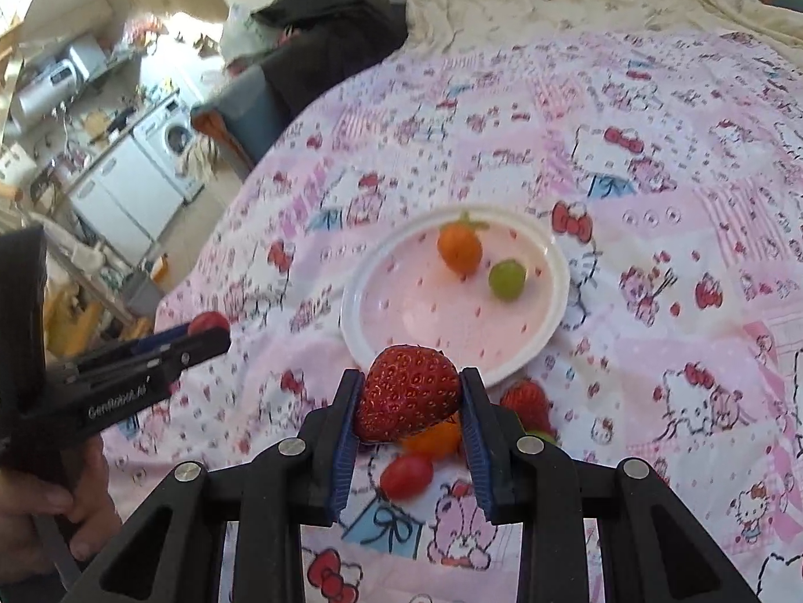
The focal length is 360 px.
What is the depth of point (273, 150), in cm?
52.8
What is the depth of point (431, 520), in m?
0.195
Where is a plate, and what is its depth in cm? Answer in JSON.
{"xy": [401, 296], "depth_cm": 34.3}
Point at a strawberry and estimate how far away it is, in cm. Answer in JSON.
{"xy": [411, 390], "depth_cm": 10.3}
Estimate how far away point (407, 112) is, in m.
0.556
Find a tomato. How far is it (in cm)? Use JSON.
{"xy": [407, 477], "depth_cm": 20.0}
